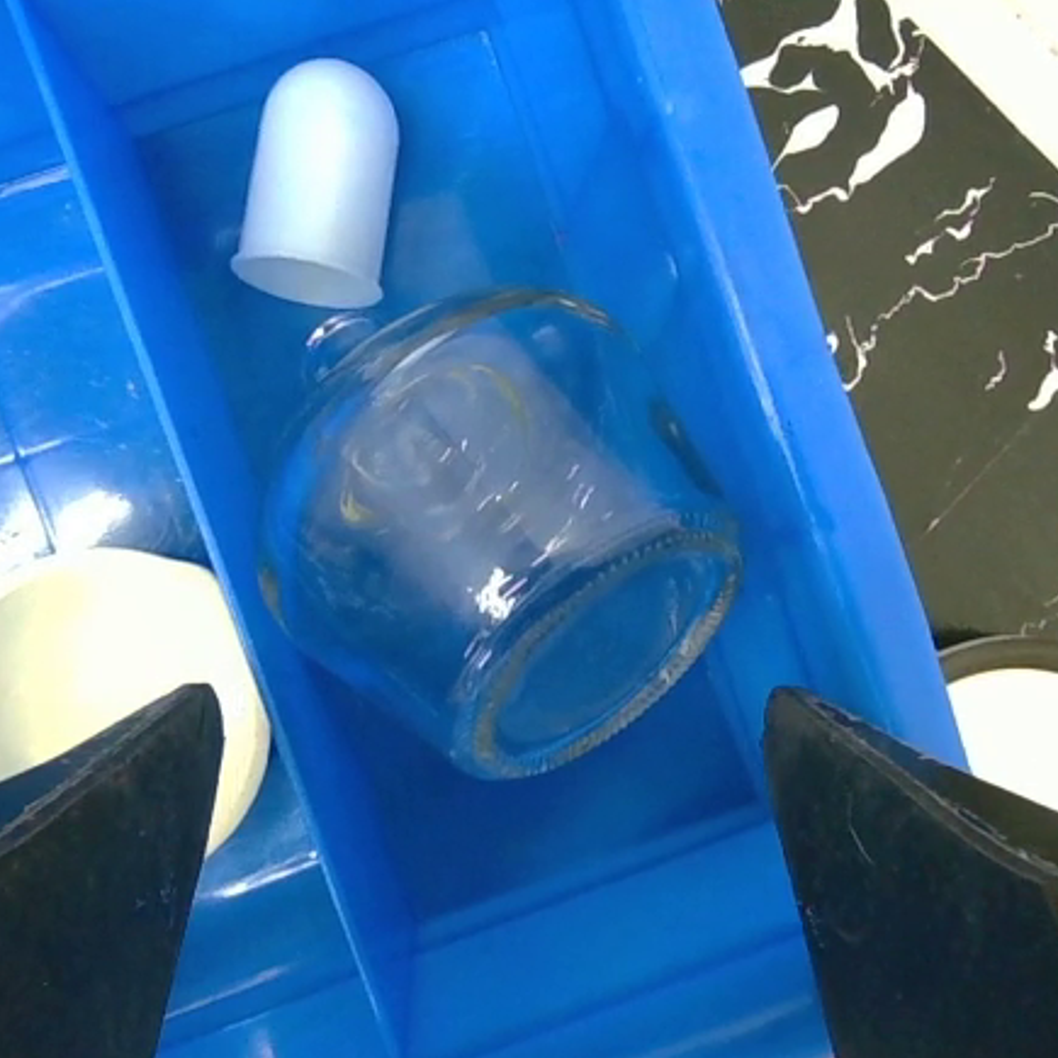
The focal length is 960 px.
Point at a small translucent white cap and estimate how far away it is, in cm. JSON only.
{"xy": [317, 186], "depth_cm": 17.6}
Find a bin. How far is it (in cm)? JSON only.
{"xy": [735, 353], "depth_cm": 13.2}
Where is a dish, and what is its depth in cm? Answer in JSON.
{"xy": [81, 682], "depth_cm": 18.5}
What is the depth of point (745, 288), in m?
0.13
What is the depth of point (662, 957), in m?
0.16
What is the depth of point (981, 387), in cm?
21.7
